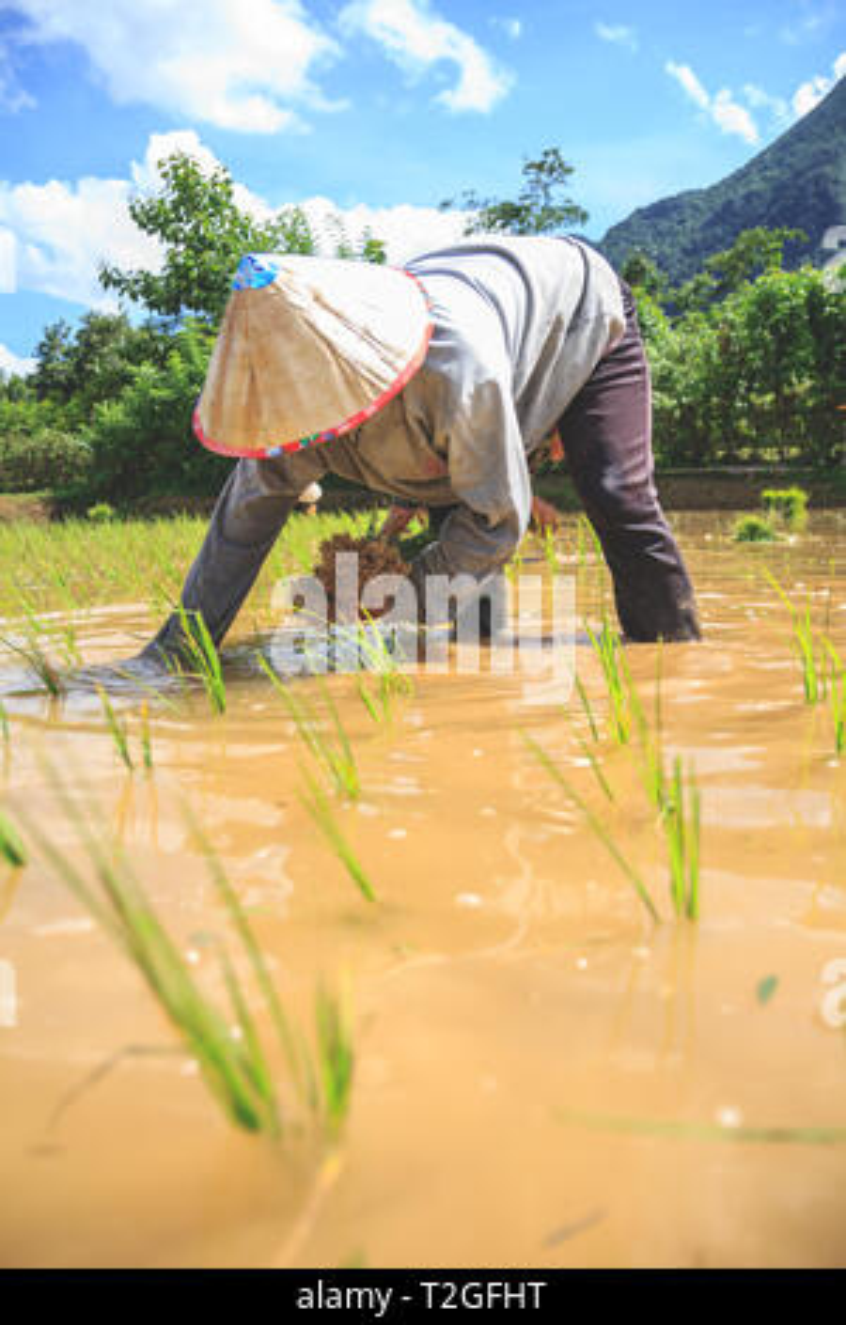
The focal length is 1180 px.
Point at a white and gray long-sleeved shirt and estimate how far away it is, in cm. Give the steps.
Position in the image: (477, 393)
Endpoints: (404, 497), (579, 243)
Size in pixels = √((579 − 404)² + (497 − 243)²) = 308 px
True size ≈ 51.0 cm
Distance = focal length × true size ÷ size in pixels = 1180 × 51.0 ÷ 308 = 195.4 cm
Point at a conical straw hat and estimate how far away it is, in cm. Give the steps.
Position in the image: (308, 353)
Endpoints: (195, 429), (415, 280)
Size in pixels = √((415 − 195)² + (429 − 280)²) = 266 px
True size ≈ 38.8 cm
Distance = focal length × true size ÷ size in pixels = 1180 × 38.8 ÷ 266 = 172.1 cm
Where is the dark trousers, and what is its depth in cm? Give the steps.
Position in the image: (627, 491)
Endpoints: (621, 283), (655, 638)
Size in pixels = √((655 − 621)² + (638 − 283)²) = 357 px
True size ≈ 65.7 cm
Distance = focal length × true size ÷ size in pixels = 1180 × 65.7 ÷ 357 = 217.2 cm
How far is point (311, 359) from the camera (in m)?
1.70
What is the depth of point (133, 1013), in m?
0.98
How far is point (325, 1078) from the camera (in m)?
0.85
